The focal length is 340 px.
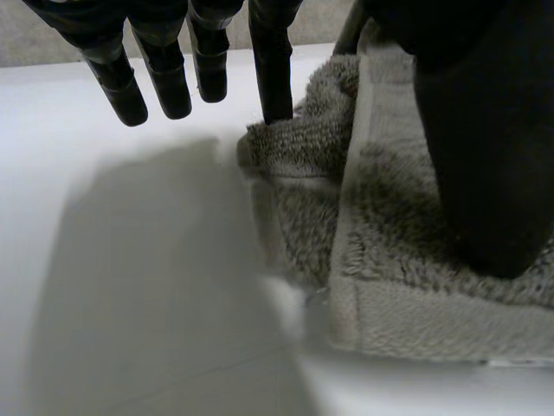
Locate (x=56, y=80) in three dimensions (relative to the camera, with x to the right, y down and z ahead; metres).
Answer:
(-0.265, -0.156, 0.403)

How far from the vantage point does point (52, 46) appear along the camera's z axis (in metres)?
0.464

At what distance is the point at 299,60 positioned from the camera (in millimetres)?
499

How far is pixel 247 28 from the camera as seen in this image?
0.546m

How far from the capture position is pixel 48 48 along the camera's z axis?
463mm

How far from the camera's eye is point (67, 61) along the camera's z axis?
47.8cm

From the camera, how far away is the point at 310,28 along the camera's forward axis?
58.1 cm

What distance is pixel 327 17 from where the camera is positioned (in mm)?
583

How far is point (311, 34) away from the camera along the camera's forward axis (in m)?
0.587

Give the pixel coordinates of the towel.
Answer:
(389, 287)
